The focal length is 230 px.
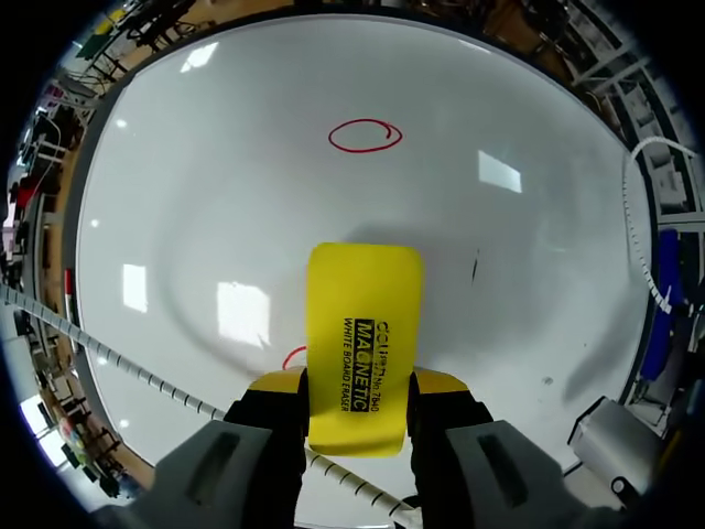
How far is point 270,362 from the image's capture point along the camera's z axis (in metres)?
0.136

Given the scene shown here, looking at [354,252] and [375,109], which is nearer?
[354,252]

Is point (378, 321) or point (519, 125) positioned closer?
point (378, 321)

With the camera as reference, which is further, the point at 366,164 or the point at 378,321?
the point at 366,164

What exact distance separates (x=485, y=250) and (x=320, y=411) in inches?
5.24

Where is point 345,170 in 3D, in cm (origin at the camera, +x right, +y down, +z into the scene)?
(-0.8, -6.0, 13.2)

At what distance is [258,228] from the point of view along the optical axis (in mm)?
133

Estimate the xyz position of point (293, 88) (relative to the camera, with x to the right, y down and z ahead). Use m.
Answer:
(-0.048, -0.134, 0.128)

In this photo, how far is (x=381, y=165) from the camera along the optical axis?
0.434ft

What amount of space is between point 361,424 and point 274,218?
0.121 meters

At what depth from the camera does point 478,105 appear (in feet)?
0.428

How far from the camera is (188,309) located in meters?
0.133

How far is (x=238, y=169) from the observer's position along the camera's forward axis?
13.1cm

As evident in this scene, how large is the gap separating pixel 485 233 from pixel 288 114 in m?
0.156

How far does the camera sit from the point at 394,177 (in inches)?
5.23

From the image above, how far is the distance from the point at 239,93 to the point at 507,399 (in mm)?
332

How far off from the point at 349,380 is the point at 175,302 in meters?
0.142

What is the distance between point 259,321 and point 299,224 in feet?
0.214

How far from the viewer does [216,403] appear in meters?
0.137

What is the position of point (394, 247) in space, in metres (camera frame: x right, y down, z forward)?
(0.014, -0.009, 0.089)

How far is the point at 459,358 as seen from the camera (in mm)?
138
